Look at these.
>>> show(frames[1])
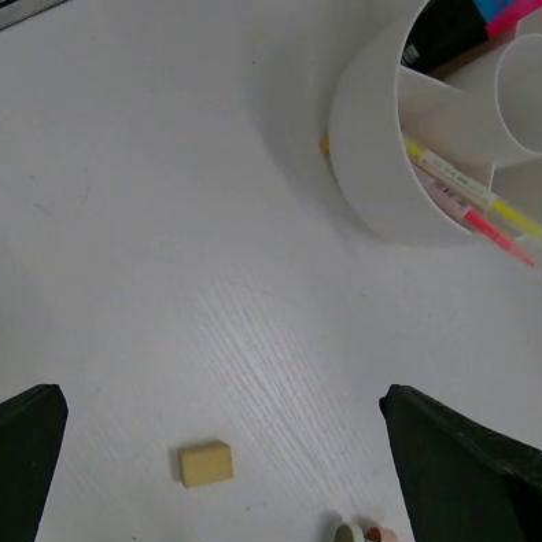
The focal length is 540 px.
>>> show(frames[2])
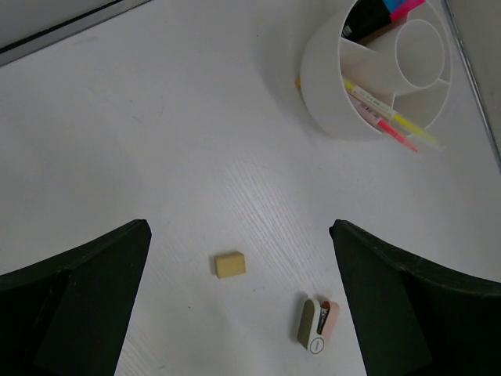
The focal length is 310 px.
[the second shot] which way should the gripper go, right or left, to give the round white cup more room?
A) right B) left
B
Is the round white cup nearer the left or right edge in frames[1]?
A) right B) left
A
